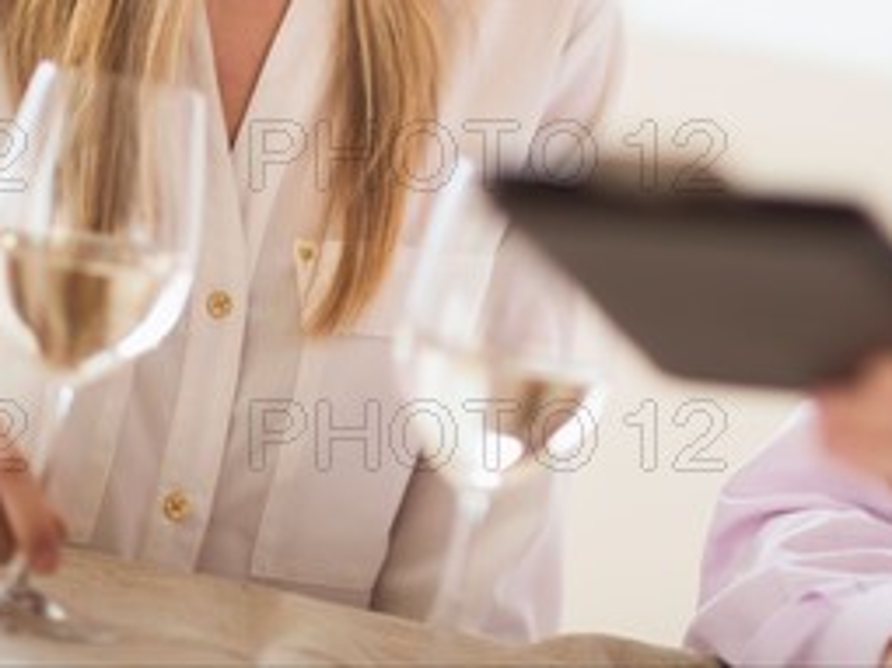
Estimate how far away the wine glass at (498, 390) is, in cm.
188.8
